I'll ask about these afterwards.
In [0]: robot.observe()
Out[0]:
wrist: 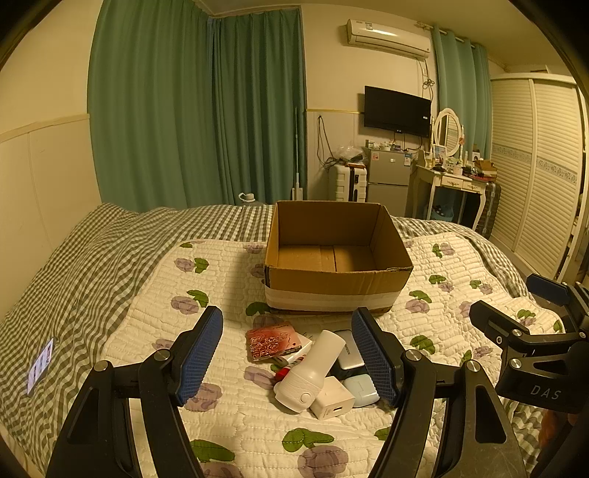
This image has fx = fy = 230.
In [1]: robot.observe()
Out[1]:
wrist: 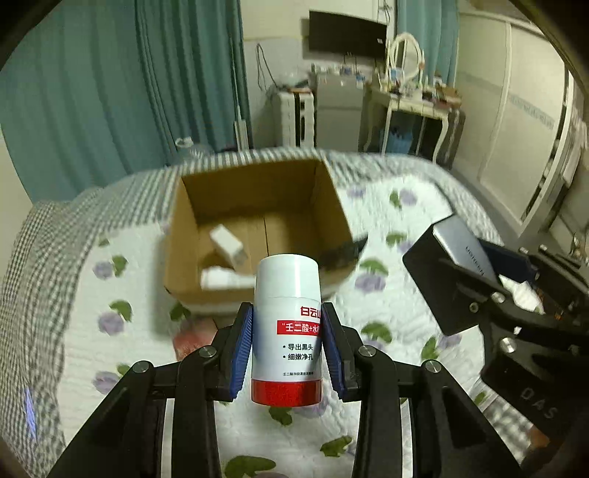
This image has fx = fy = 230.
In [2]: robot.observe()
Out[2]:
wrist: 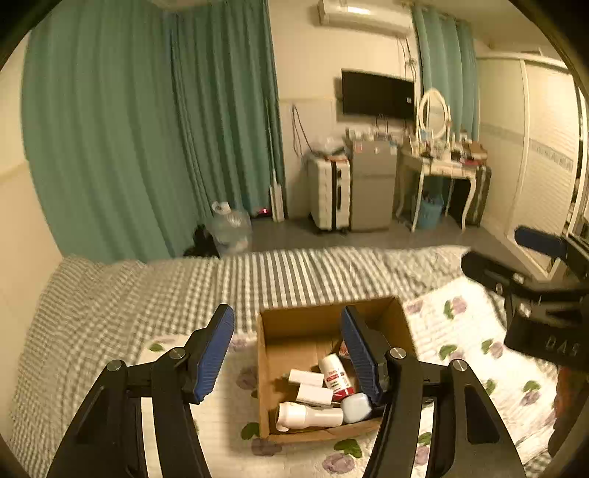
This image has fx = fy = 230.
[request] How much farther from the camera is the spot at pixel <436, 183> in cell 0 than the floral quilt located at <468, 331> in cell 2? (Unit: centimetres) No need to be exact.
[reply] 128
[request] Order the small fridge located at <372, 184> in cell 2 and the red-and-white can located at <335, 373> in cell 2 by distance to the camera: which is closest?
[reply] red-and-white can
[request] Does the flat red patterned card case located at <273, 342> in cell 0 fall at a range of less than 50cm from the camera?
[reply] Yes.
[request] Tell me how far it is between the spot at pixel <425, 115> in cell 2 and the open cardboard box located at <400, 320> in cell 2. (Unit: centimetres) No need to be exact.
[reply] 222
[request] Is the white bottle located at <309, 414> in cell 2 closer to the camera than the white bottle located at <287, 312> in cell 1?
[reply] No.
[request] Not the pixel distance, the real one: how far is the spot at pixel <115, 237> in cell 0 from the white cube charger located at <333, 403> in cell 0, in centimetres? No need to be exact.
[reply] 65
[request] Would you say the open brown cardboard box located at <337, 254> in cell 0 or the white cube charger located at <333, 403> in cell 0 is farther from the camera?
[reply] open brown cardboard box
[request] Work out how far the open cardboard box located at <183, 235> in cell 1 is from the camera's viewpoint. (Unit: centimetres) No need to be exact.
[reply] 29
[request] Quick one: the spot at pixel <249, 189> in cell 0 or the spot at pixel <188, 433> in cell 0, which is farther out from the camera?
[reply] spot at pixel <249, 189> in cell 0
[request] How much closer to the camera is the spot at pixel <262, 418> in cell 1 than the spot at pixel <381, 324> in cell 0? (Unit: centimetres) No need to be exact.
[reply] 12
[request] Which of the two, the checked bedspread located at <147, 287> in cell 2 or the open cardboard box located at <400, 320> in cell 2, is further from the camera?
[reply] checked bedspread
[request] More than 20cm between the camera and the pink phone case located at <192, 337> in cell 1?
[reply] Yes.
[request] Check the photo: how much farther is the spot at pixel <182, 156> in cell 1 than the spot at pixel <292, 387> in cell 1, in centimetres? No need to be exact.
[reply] 130
